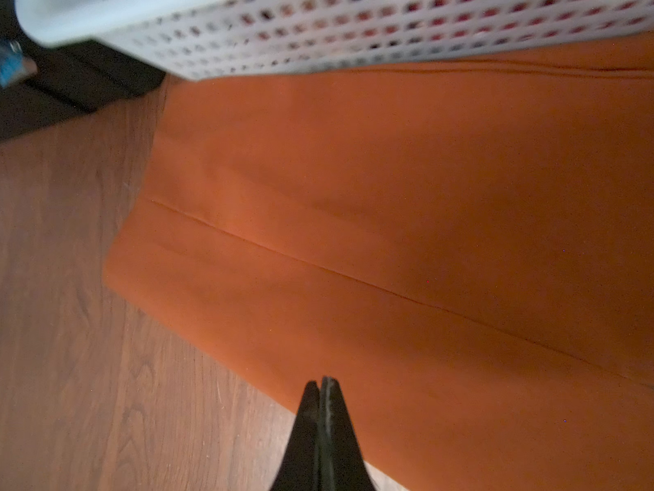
**Question:** Range to the spot at column 204, row 86?
**Answer:** 203 millimeters

**Question:** Need the farther of the spot at column 180, row 286 and the spot at column 639, row 74 from the camera.
**Answer:** the spot at column 180, row 286

**Question:** What is the direct line distance between the rust-orange skirt @ column 412, row 212 and the spot at column 180, row 286?
**Answer:** 173 millimeters

**Question:** Can you tell how far the rust-orange skirt @ column 412, row 212 is from the camera?
**Answer:** 157 millimeters

**Question:** please estimate depth for the spot at column 109, row 442
**Answer:** 226 millimeters

**Question:** Can you tell if the spot at column 169, row 250 is more than 500 millimeters away from the camera?
**Answer:** nope

**Question:** What's the length of the vector from the spot at column 204, row 86 to the spot at column 169, row 250?
**Answer:** 118 millimeters

